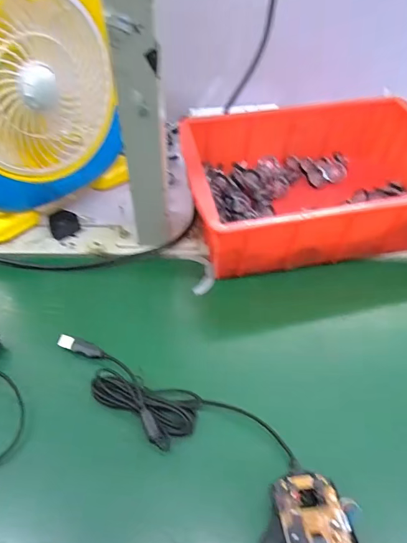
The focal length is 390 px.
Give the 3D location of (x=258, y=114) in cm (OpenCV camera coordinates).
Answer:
(6.7, -19.4, 52.9)

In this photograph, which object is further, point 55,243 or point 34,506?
point 55,243

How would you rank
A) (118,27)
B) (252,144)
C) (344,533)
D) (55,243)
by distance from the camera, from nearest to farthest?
(344,533), (118,27), (55,243), (252,144)

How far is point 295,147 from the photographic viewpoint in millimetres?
562

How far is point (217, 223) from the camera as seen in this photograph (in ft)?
1.270

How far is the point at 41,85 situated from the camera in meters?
0.411

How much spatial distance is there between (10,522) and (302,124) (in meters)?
0.548

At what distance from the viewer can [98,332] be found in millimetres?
667

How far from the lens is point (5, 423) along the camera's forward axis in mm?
316

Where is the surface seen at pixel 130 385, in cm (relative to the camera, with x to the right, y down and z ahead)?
(-6.5, 10.2, 33.5)

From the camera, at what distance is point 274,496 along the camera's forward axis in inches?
11.09

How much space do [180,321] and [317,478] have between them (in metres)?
0.256

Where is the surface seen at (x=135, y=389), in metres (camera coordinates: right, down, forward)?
(-0.060, 0.105, 0.334)

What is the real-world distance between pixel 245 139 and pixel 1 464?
1.510 ft

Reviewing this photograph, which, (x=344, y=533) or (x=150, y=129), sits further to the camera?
(x=150, y=129)

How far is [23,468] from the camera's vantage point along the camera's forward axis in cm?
29.7

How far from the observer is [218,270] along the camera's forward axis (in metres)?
0.439

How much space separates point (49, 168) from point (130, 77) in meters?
0.192

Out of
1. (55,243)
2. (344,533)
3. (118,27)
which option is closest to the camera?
(344,533)

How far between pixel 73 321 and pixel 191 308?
0.836 feet

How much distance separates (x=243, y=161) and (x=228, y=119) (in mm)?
55

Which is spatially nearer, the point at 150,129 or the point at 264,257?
the point at 150,129

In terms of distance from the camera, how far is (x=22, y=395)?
329 millimetres
